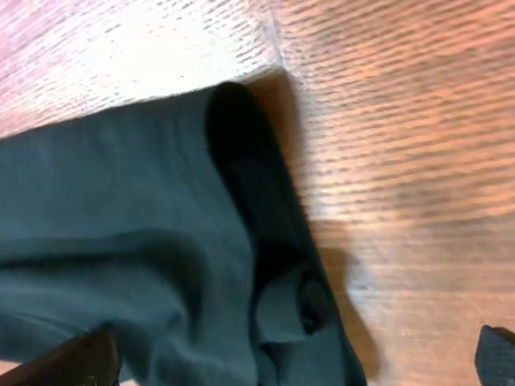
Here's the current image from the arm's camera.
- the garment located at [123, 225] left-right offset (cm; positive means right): -9.0
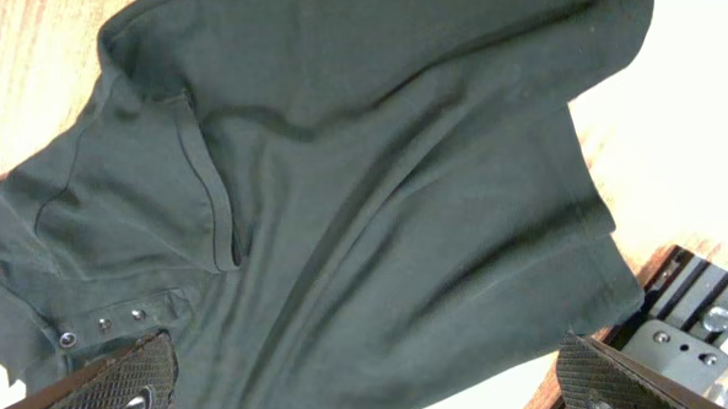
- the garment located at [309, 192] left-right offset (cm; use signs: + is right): -5.2
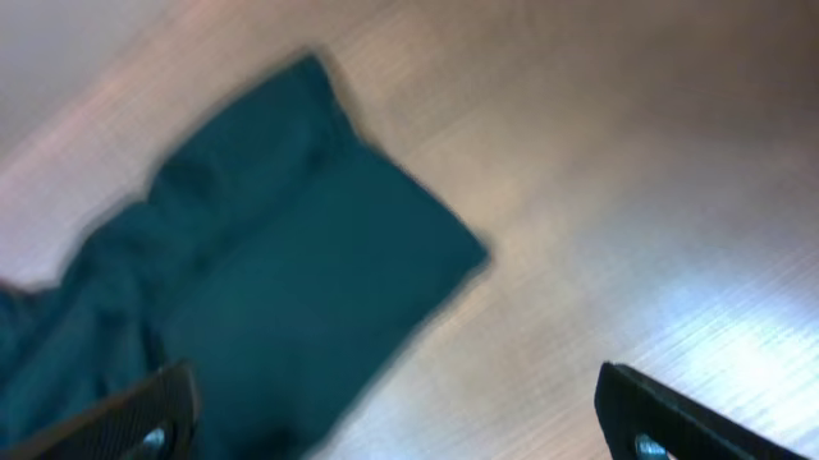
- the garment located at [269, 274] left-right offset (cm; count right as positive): -12.6
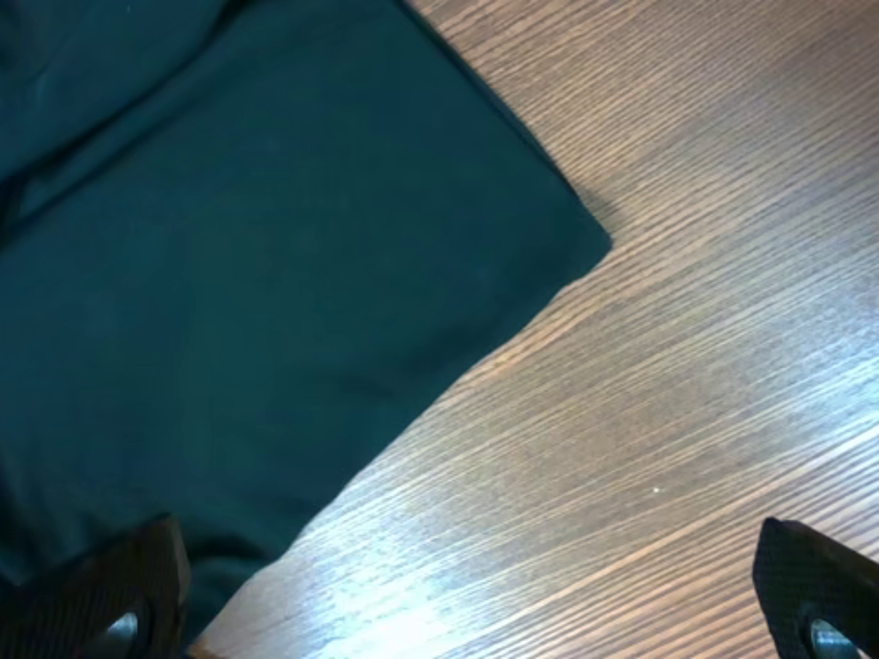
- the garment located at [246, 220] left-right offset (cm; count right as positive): -10.8
